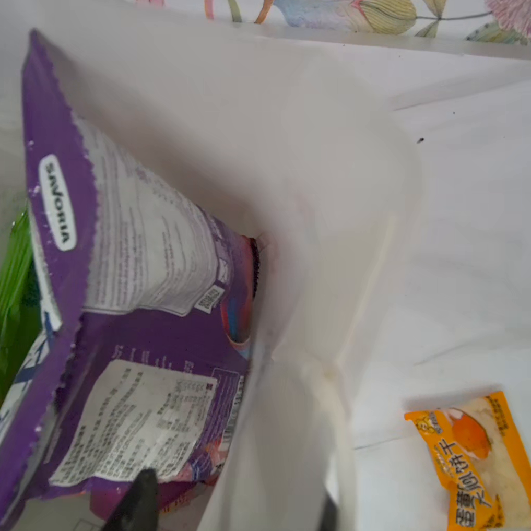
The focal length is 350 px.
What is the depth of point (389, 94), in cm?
38.0
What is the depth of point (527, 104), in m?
0.35
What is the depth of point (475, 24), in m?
0.39
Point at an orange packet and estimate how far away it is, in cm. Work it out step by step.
Pixel: (496, 512)
Endpoints: (447, 489), (528, 460)
Size in pixels = sqrt((528 - 447)^2 + (489 - 460)^2) = 86 px
Actual size: about 6.4 cm
Depth = focal length * actual size / size in pixels = 350 * 6.4 / 86 = 26.0 cm
